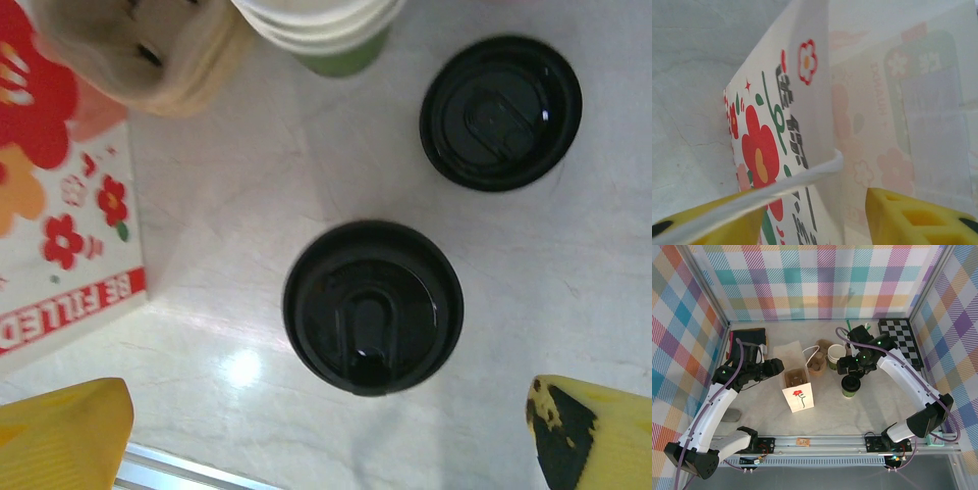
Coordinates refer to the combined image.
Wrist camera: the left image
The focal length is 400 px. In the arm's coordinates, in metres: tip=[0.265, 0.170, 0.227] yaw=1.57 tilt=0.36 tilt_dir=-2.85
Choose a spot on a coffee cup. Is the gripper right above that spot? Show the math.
Coffee cup: at (373, 306)
Going straight down, the gripper lands at: (348, 300)
Offset right in the picture ≈ 0.011 m
Offset up in the picture ≈ -0.002 m
Picture right, in the arm's axes = (cos(yaw), sin(yaw)) = (cos(1.57), sin(1.57)) = (0.001, 1.000)
Picture up, in the arm's axes = (-sin(yaw), cos(yaw)) = (-1.000, 0.001)
Move = offset right × picture right + offset up × picture up = 0.011 × (0.001, 1.000) + (-0.002) × (-1.000, 0.001) = (0.002, 0.011) m
New position = tip + move = (0.265, 0.170) + (0.002, 0.011) = (0.267, 0.181) m
Length of the move = √(0.002² + 0.011²) = 0.011 m
Lined up (within 0.02 m)? 0.011 < 0.02, so yes
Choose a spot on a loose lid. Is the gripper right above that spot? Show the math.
Loose lid: at (500, 113)
Going straight down, the gripper lands at: (348, 300)
Offset right in the picture ≈ 0.092 m
Offset up in the picture ≈ 0.100 m
Picture right, in the arm's axes = (cos(yaw), sin(yaw)) = (cos(1.57), sin(1.57)) = (0.001, 1.000)
Picture up, in the arm's axes = (-sin(yaw), cos(yaw)) = (-1.000, 0.001)
Move = offset right × picture right + offset up × picture up = 0.092 × (0.001, 1.000) + 0.100 × (-1.000, 0.001) = (-0.100, 0.092) m
New position = tip + move = (0.265, 0.170) + (-0.100, 0.092) = (0.165, 0.262) m
Length of the move = √((-0.100)² + 0.092²) = 0.136 m
Lined up (within 0.02 m)? 0.136 ≥ 0.02, so no
